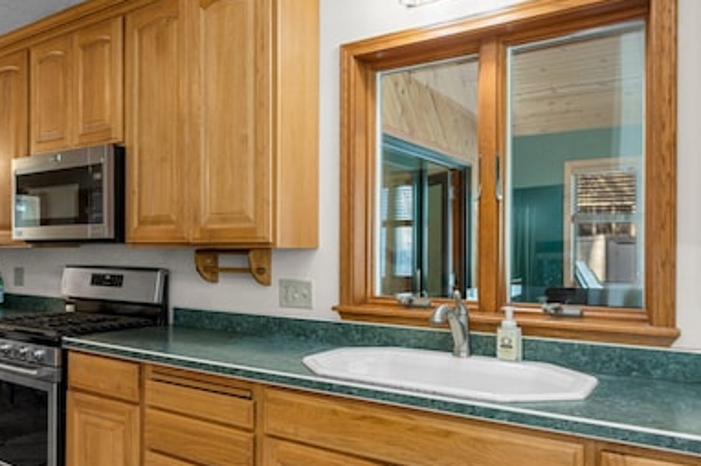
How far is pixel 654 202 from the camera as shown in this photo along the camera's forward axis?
191cm

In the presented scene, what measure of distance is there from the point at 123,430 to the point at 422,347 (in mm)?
1113

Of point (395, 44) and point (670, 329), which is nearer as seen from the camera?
point (670, 329)

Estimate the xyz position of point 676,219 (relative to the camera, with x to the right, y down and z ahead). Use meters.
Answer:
(0.92, -0.03, 1.88)

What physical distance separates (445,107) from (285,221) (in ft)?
2.50

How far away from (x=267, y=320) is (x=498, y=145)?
3.68 ft

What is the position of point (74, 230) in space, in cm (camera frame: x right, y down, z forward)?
(-126, -1, 260)

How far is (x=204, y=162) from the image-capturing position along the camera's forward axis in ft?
7.55

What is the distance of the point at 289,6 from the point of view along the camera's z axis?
7.43 ft

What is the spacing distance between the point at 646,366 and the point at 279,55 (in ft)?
5.10

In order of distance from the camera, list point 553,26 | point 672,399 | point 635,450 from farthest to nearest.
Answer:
1. point 553,26
2. point 672,399
3. point 635,450

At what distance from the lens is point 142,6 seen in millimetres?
2492

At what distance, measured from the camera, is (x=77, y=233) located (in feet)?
8.48

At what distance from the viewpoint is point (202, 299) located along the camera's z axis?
8.75ft

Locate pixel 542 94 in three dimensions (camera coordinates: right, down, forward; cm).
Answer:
(64, -47, 220)

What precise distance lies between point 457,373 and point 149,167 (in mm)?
1470

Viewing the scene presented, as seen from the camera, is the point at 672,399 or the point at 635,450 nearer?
the point at 635,450

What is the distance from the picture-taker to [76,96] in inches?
106

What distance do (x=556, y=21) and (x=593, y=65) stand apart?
19 centimetres

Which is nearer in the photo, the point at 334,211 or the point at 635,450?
the point at 635,450

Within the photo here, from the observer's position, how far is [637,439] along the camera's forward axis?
1.30m

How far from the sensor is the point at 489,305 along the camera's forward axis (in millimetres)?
2162

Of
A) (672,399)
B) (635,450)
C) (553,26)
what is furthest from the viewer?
(553,26)
